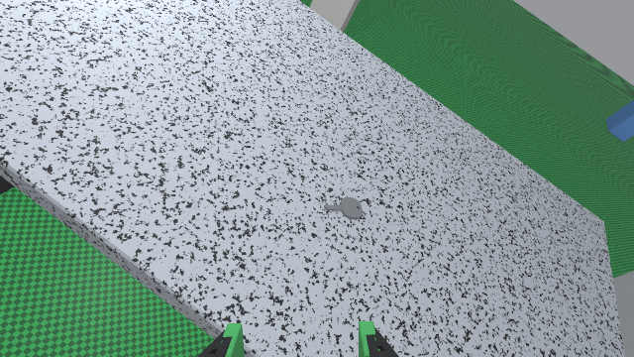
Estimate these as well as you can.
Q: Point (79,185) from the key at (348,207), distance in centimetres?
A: Approximately 25.0 cm.
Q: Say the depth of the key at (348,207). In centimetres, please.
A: Approximately 39.2 cm.
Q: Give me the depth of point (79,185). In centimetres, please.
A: Approximately 29.4 cm.
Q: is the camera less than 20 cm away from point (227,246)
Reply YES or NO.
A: NO.
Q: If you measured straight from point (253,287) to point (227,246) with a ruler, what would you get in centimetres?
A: Approximately 4.2 cm.
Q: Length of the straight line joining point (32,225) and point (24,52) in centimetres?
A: Approximately 64.2 cm.
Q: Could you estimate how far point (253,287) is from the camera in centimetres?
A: Approximately 30.3 cm.
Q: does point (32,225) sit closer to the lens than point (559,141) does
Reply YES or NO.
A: YES.
